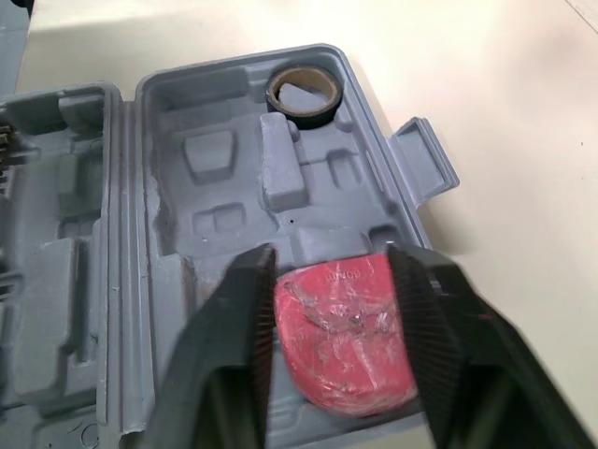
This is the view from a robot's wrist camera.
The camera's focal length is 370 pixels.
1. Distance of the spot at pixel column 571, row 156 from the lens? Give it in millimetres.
202 millimetres
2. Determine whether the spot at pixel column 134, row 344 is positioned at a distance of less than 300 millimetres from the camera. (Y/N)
Y
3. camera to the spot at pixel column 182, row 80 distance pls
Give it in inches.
8.2 inches
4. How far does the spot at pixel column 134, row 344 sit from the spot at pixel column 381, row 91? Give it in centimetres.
19.2 centimetres
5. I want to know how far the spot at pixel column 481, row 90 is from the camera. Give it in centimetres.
22.7 centimetres
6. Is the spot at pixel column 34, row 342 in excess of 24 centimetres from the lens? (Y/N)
N
